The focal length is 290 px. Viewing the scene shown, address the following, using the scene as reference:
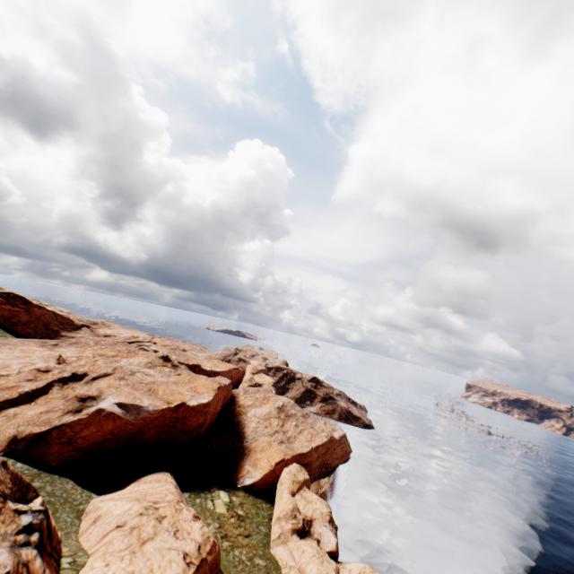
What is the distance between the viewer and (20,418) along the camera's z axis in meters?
29.3

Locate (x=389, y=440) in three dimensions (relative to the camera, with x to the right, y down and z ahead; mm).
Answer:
(27484, 41167, 76812)

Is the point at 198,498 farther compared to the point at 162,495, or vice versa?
the point at 198,498

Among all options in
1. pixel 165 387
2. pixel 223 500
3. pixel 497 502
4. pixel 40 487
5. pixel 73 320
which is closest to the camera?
pixel 40 487

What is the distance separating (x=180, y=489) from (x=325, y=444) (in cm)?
2428

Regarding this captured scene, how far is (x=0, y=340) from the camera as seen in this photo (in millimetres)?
46531

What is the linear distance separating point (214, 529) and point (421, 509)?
121ft

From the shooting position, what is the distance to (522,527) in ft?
162

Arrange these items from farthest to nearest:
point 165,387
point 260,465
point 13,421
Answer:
point 165,387 → point 260,465 → point 13,421

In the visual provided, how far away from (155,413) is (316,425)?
1252 inches

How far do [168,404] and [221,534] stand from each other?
16.3 metres

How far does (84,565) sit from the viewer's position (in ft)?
60.6

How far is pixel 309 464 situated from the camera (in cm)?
4559

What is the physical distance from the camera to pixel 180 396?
42.8 metres

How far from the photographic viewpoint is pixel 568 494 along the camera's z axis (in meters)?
68.8

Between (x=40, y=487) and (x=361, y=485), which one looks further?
(x=361, y=485)

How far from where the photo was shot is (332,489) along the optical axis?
47375mm

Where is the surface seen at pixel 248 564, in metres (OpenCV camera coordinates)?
(-3.49, 25.45, 26.31)

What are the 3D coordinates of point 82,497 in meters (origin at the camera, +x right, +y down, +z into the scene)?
(-18.15, 18.63, 25.42)

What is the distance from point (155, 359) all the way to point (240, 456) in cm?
2735

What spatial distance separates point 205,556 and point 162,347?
57819 mm

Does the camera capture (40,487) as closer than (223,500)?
Yes

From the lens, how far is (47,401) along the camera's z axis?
111 feet
